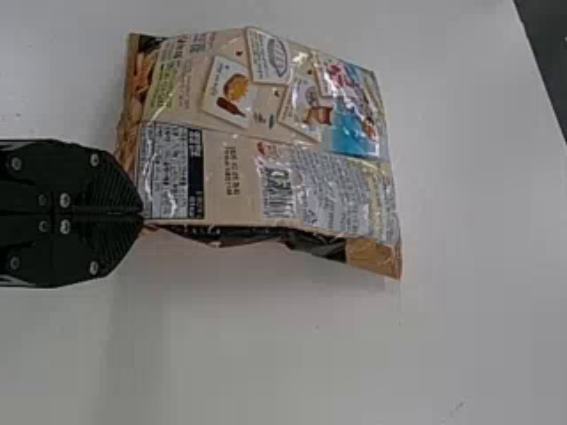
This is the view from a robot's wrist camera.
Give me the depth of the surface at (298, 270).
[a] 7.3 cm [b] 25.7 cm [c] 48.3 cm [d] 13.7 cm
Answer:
[b] 25.7 cm
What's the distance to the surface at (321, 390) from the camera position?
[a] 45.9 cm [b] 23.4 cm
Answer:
[b] 23.4 cm
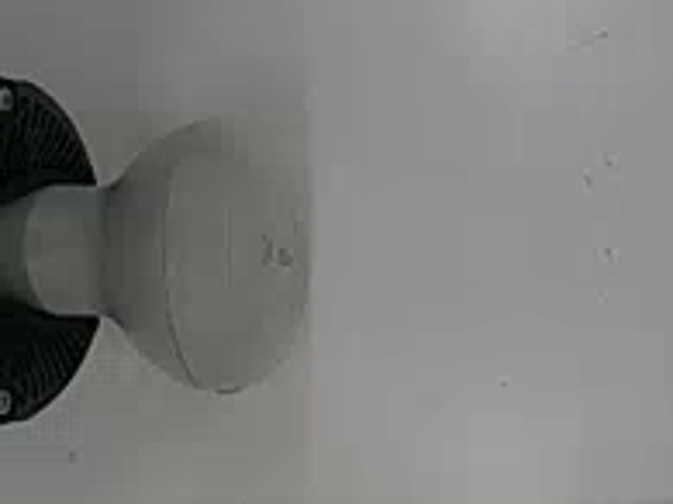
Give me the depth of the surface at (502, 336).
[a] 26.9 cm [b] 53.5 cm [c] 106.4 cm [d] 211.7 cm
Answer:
[a] 26.9 cm
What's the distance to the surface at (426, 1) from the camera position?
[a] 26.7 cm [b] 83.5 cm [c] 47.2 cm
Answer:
[a] 26.7 cm
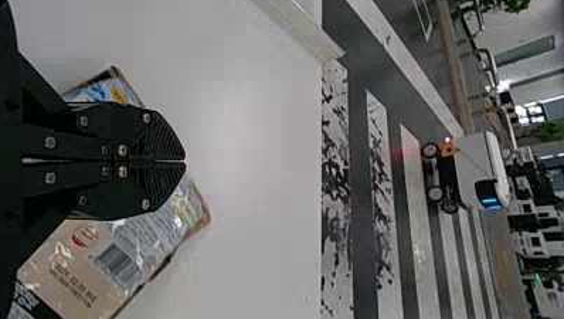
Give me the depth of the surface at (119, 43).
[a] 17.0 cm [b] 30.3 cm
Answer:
[b] 30.3 cm
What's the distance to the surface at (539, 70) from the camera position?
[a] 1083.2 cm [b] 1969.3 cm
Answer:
[a] 1083.2 cm
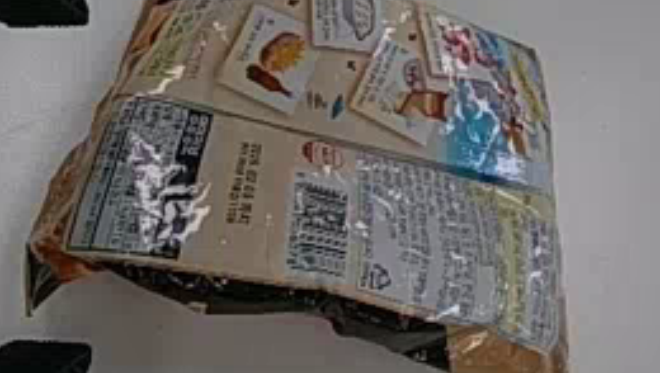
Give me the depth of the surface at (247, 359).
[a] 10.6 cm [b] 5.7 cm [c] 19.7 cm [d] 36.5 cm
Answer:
[c] 19.7 cm
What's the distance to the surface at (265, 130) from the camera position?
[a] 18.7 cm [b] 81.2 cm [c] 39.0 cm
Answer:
[a] 18.7 cm
